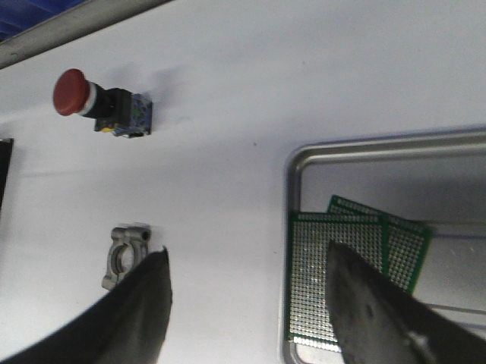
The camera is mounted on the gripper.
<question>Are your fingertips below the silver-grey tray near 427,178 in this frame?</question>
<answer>Yes.</answer>
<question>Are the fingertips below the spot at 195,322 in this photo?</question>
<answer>No.</answer>
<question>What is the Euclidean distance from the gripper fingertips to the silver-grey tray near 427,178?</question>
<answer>I'd put it at 0.142 m.</answer>
